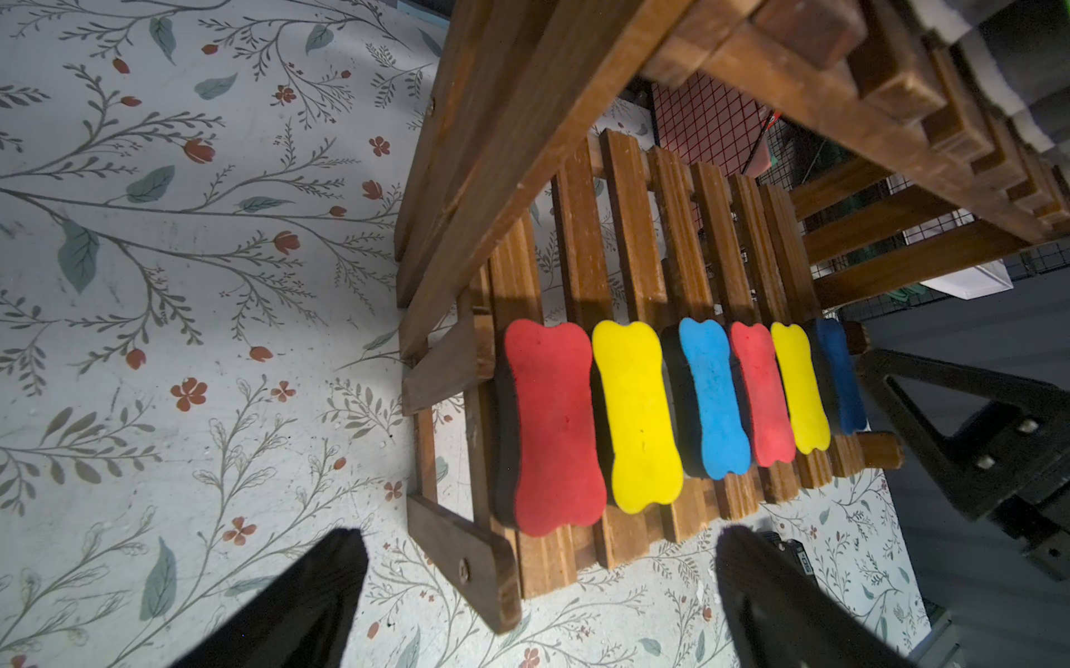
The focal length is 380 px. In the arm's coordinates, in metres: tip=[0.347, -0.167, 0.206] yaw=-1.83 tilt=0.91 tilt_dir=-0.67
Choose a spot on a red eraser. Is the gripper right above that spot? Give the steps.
Red eraser: at (559, 497)
Going straight down, the gripper lands at: (486, 529)
Offset right in the image ≈ 0.020 m
Offset up in the image ≈ 0.010 m
Image right, in the arm's axes = (cos(yaw), sin(yaw)) = (cos(-1.83), sin(-1.83)) = (-0.256, -0.967)
Image up, in the arm's axes = (-sin(yaw), cos(yaw)) = (0.967, -0.256)
Move = offset right * image right + offset up * image up = 0.020 * (-0.256, -0.967) + 0.010 * (0.967, -0.256) = (0.005, -0.022) m
New position = tip + move = (0.347, -0.167) + (0.005, -0.022) = (0.352, -0.189) m
Distance to move = sqrt(0.005^2 + (-0.022)^2) = 0.023 m
Lined up (within 0.02 m)? 0.023 >= 0.02, so no
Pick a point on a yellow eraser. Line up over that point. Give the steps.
Yellow eraser: at (648, 469)
Going straight down, the gripper lands at: (486, 529)
Offset right in the image ≈ 0.063 m
Offset up in the image ≈ 0.018 m
Image right, in the arm's axes = (cos(yaw), sin(yaw)) = (cos(-1.83), sin(-1.83)) = (-0.256, -0.967)
Image up, in the arm's axes = (-sin(yaw), cos(yaw)) = (0.967, -0.256)
Move = offset right * image right + offset up * image up = 0.063 * (-0.256, -0.967) + 0.018 * (0.967, -0.256) = (0.001, -0.066) m
New position = tip + move = (0.347, -0.167) + (0.001, -0.066) = (0.348, -0.233) m
Distance to move = sqrt(0.001^2 + (-0.066)^2) = 0.066 m
Lined up already (within 0.02 m)? 0.066 >= 0.02, so no
